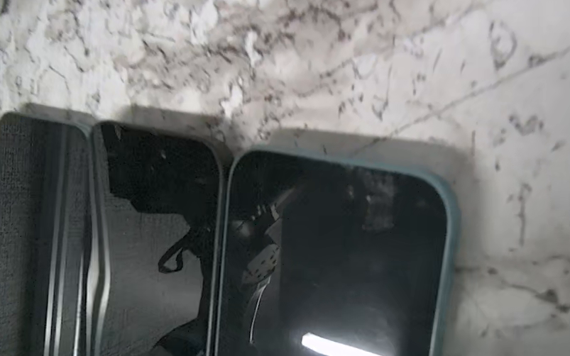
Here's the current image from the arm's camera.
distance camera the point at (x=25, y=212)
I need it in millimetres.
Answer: 218 millimetres
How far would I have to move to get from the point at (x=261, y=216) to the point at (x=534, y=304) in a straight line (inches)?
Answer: 3.0 inches
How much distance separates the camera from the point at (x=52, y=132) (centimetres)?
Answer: 20.7 centimetres
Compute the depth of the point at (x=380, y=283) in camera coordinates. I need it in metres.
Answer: 0.120 metres
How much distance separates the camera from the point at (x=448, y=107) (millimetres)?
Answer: 120 millimetres
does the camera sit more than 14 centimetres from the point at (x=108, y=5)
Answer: yes
